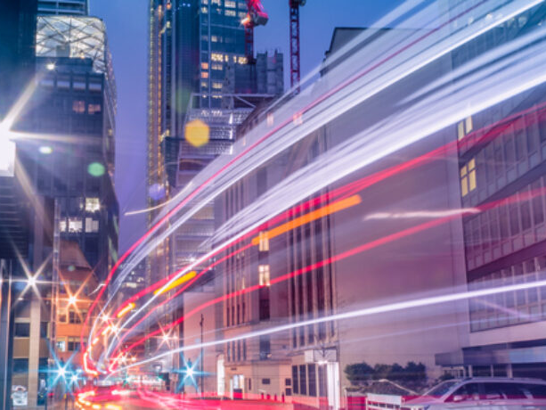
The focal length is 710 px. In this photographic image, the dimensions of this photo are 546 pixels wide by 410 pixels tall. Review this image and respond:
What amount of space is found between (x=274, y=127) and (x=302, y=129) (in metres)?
16.1

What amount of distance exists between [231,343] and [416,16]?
1742 inches

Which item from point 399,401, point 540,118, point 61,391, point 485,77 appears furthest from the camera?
point 61,391

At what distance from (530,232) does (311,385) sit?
25475mm

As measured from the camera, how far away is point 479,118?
37.6m

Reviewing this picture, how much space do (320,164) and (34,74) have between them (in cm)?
3371

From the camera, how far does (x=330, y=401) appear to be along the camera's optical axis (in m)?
39.2

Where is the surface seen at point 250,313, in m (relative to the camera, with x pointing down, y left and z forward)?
(11.08, 2.30, 72.75)

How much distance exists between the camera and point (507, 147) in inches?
1353

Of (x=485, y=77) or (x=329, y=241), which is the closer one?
(x=485, y=77)

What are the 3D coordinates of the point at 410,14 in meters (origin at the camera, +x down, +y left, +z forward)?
(-13.64, -9.80, 51.72)

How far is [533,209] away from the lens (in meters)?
31.8

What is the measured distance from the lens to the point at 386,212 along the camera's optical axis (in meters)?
43.3

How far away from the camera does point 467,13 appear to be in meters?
39.1

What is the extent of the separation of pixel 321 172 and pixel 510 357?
762 inches

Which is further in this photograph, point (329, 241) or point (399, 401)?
point (329, 241)

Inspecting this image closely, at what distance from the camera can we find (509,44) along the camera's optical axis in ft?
108

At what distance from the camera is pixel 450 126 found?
1646 inches

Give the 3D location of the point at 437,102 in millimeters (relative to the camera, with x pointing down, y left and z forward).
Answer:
(-5921, -9534, 41964)

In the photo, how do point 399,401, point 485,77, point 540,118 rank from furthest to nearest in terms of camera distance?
point 485,77 > point 540,118 > point 399,401

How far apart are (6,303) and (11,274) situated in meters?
1.39

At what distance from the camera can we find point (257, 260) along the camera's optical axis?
2859 inches

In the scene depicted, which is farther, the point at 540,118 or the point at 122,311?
the point at 122,311
